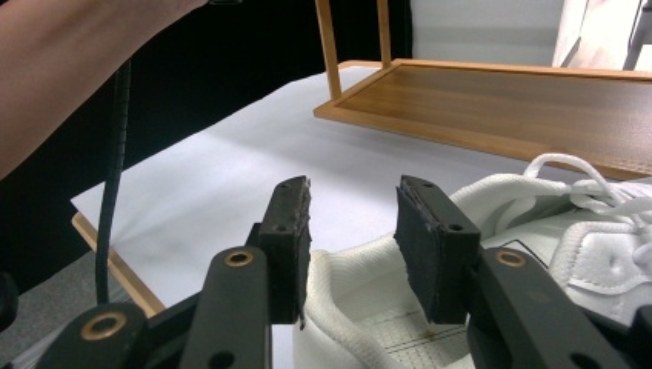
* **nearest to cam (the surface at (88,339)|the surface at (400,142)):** The surface at (88,339).
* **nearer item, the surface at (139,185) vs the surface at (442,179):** The surface at (442,179).
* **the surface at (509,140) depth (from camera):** 33.5 centimetres.
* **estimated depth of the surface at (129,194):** 41.1 centimetres.
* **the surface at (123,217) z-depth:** 37.3 centimetres.
